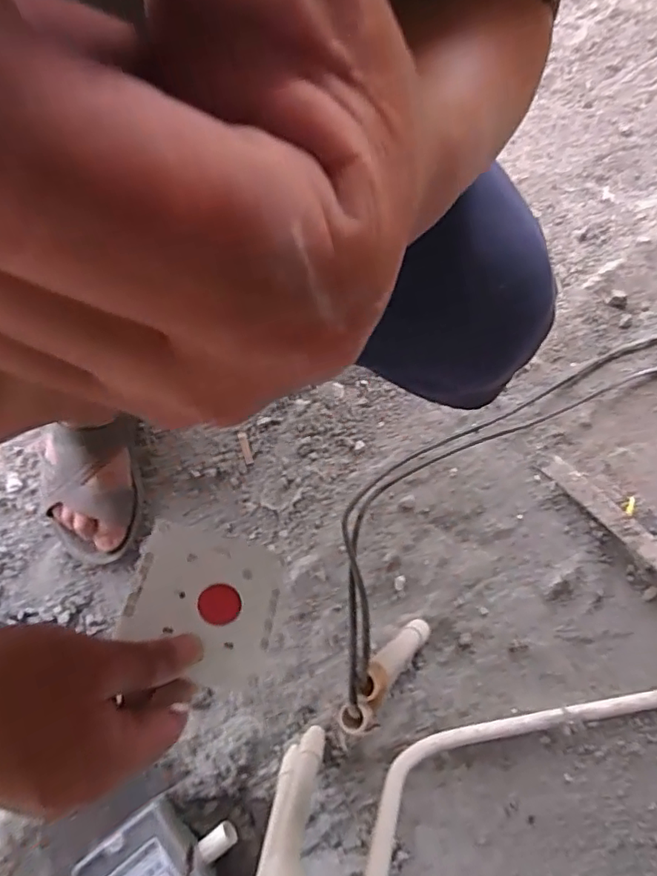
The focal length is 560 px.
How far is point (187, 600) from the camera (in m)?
0.321
